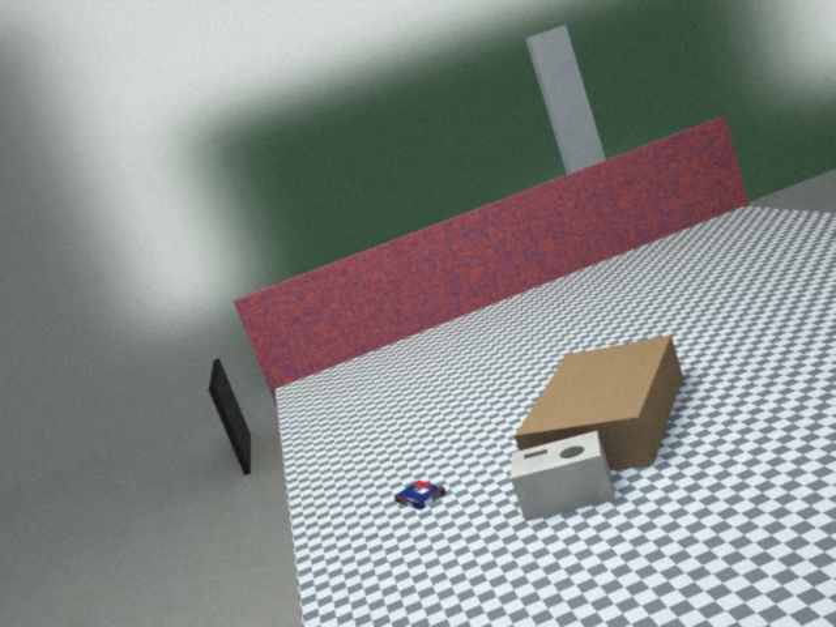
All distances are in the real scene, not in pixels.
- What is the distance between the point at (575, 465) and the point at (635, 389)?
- 6.0 inches
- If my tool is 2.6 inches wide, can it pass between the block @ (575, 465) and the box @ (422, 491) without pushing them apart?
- yep
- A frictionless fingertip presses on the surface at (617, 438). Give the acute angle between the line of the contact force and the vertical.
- 90°
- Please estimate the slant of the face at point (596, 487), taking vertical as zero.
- 0°
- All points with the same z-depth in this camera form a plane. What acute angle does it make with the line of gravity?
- 12°
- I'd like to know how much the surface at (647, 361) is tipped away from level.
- 0°
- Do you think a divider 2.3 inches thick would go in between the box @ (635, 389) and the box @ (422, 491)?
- yep
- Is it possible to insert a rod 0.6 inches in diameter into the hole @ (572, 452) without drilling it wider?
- yep
